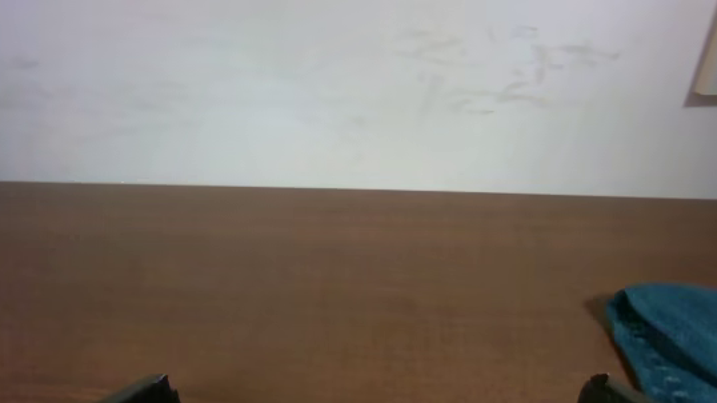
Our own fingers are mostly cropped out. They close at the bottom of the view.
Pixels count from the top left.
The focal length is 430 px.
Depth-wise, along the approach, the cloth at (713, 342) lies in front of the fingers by 0.184 metres.
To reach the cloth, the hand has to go right.
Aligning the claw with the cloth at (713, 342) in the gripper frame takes 0.246 metres to the right and 0.128 metres down.
